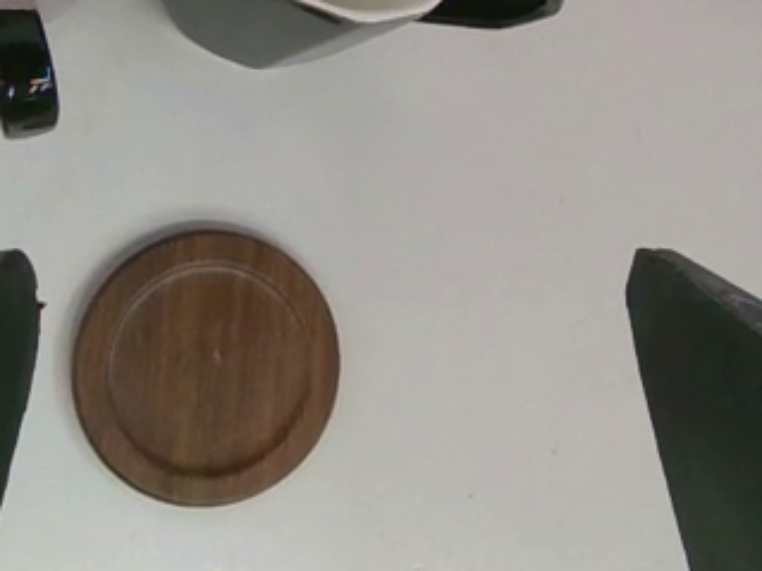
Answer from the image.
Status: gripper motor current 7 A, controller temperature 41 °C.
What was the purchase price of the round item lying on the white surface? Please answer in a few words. The photo cannot show that.
Tell me how far into the scene the wooden coaster located at (206, 366) sits, measured from the camera. Close to 0.339 m.
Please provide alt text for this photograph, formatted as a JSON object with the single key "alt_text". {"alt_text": "A round brown wooden disc on a white surface, with dark gripper fingers at the left and right edges and a partly visible grey cup-like object at the top."}
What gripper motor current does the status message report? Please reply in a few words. 7 A
In the real world, how wide is the wooden coaster located at (206, 366)? The wooden coaster located at (206, 366): about 0.089 m.
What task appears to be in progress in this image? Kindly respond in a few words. Possibly placing a cup on a coaster
